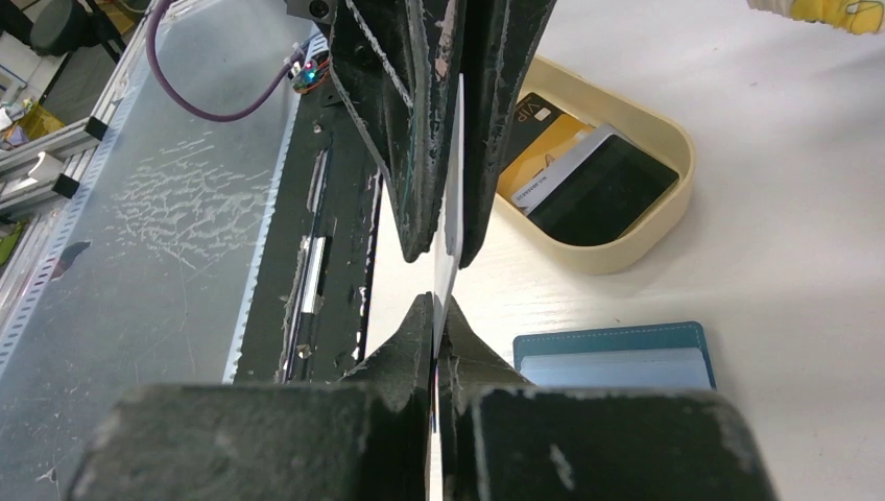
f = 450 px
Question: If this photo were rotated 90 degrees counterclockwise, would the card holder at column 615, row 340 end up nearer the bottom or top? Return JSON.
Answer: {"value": "top"}

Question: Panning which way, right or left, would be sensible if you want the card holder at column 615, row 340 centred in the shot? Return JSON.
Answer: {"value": "right"}

